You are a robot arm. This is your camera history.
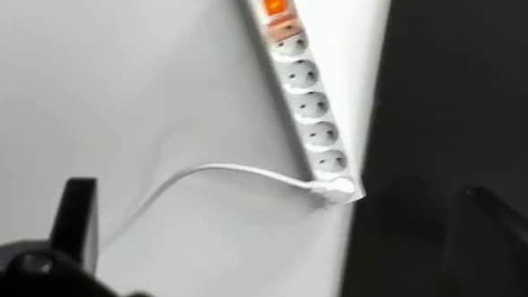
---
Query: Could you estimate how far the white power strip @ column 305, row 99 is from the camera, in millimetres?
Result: Around 753 mm.
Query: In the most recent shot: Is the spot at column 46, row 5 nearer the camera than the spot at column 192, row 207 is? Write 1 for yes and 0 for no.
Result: 1
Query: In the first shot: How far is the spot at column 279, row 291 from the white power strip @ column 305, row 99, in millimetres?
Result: Around 332 mm.
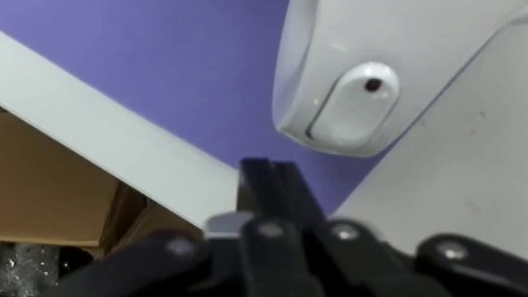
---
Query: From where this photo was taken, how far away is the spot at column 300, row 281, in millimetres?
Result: Around 106 mm.
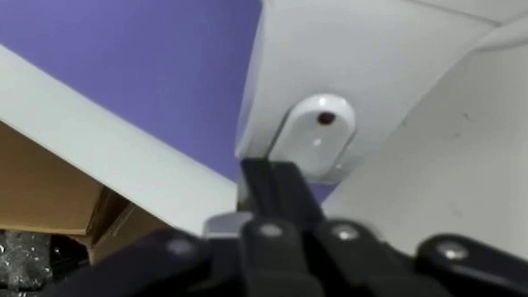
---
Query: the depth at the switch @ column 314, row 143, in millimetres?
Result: Around 173 mm.
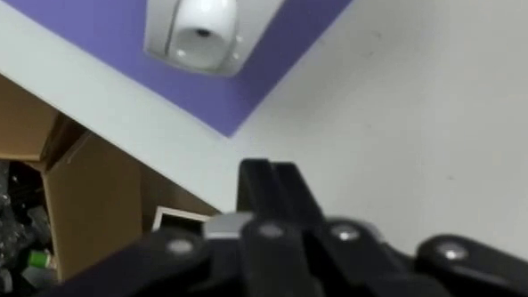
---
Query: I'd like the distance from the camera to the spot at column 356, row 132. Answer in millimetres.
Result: Around 401 mm.
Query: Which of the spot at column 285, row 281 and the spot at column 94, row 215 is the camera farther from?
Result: The spot at column 94, row 215.
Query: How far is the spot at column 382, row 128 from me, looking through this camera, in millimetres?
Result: Around 400 mm.
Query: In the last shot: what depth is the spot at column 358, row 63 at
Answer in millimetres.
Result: Around 376 mm.
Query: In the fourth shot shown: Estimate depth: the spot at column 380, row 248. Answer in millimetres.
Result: Around 129 mm.
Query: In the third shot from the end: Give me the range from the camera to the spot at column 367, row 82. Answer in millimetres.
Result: Around 173 mm.
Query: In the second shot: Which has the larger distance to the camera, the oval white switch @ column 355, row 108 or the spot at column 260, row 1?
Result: The spot at column 260, row 1.
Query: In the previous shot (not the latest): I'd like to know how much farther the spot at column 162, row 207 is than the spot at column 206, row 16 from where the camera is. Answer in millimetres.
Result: Around 56 mm.
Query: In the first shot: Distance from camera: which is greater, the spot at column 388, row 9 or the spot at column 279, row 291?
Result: The spot at column 279, row 291.
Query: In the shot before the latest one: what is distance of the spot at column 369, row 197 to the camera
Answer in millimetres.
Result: Around 376 mm.
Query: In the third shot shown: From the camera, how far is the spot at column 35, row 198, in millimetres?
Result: Around 724 mm.
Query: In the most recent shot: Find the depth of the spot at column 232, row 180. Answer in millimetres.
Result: Around 420 mm.
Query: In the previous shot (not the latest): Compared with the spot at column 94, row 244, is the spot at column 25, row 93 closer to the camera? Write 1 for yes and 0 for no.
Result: 1
